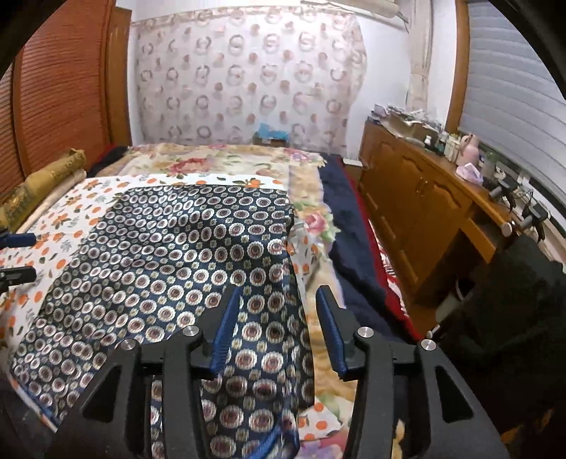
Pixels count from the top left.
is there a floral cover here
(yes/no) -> yes
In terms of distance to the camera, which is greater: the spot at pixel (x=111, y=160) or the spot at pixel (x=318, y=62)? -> the spot at pixel (x=318, y=62)
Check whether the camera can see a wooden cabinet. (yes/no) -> yes
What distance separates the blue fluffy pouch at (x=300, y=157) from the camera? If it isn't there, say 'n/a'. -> n/a
